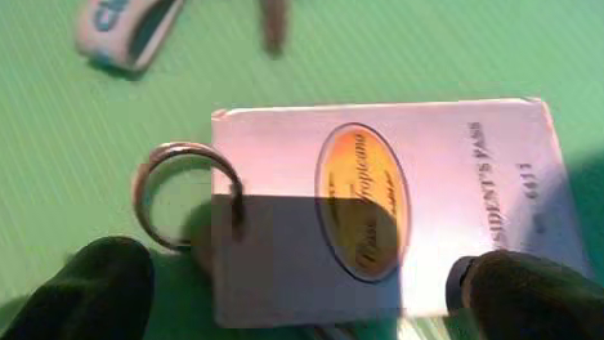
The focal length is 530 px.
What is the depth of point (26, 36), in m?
0.14
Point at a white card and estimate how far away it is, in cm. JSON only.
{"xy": [389, 218], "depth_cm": 11.1}
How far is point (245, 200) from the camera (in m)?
0.11
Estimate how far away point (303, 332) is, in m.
0.11
